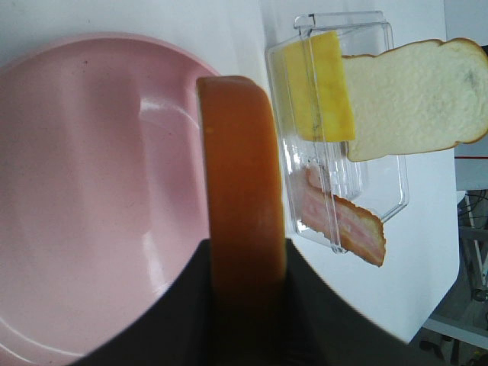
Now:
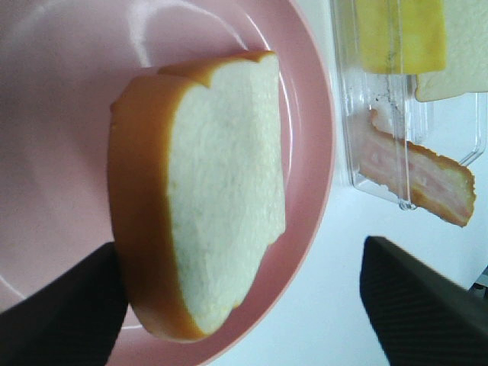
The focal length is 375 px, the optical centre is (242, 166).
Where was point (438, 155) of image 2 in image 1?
[356, 206]
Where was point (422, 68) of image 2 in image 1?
[338, 138]
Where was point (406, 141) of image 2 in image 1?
[333, 195]
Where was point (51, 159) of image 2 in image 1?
[35, 211]
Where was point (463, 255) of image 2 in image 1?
[410, 300]
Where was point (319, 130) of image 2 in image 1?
hidden
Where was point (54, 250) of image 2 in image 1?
[32, 287]
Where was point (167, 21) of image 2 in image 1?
[134, 104]
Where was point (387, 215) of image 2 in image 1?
[332, 260]
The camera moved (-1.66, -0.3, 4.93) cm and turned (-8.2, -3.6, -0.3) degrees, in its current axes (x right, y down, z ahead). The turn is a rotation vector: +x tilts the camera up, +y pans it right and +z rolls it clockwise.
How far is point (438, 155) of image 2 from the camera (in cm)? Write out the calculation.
Match in image 1: (356, 206)
Lens distortion: small
Without the rotation = (356, 206) rotated by (8.2, 3.6, 0.3) degrees = (382, 153)
Parallax in x = 382 - 438 = -56 px
Pixels from centre = 382 - 242 = 140 px
Depth = (focal length * move right - pixels from centre * move ahead) / parallax = (375 * (-1.66) - 140 * 4.93) / (-56) = (-622.5 - 690.2) / (-56) = -1312.7 / (-56) = 23.4 cm
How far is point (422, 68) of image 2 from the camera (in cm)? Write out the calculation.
Match in image 1: (338, 138)
Lens distortion: small
Without the rotation = (338, 138) rotated by (8.2, 3.6, 0.3) degrees = (366, 83)
Parallax in x = 366 - 422 = -56 px
Pixels from centre = 366 - 242 = 124 px
Depth = (focal length * move right - pixels from centre * move ahead) / parallax = (375 * (-1.66) - 124 * 4.93) / (-56) = (-622.5 - 611.32) / (-56) = -1233.82 / (-56) = 22.0 cm
